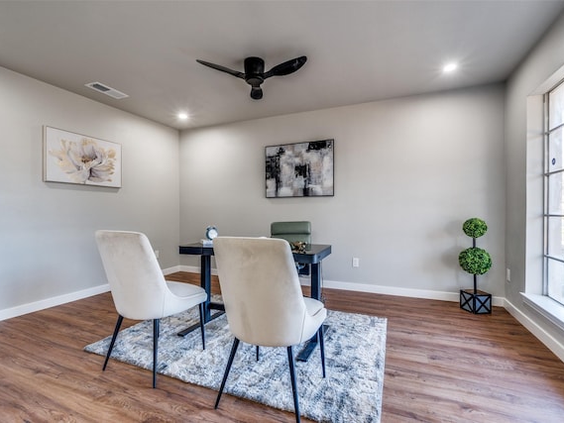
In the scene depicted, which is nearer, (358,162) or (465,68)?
(465,68)

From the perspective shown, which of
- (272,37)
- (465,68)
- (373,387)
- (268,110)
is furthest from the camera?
(268,110)

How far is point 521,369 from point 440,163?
2165 mm

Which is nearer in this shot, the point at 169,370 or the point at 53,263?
the point at 169,370

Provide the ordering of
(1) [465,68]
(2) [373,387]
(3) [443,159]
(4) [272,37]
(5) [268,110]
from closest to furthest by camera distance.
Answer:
1. (2) [373,387]
2. (4) [272,37]
3. (1) [465,68]
4. (3) [443,159]
5. (5) [268,110]

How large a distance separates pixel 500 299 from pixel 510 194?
1151mm

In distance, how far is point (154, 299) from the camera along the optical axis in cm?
176

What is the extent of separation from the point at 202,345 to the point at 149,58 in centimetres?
255

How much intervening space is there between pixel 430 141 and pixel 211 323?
3.17 m

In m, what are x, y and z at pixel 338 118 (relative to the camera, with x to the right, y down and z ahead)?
(0.76, -1.26, 3.74)

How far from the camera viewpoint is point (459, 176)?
10.5 ft

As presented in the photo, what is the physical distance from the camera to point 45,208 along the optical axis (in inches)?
121

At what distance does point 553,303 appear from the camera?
2236mm

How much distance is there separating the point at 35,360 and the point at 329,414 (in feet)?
6.87

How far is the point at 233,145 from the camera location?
4.37 meters

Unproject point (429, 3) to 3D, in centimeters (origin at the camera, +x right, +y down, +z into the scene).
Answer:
(100, -140, 187)

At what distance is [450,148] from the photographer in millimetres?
3224

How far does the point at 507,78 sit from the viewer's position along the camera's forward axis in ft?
9.55

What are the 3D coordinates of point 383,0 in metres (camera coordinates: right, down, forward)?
(0.67, -1.40, 1.84)

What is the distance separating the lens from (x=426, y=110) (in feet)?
10.9

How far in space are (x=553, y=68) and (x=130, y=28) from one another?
3195mm

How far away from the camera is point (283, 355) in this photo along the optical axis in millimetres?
2033
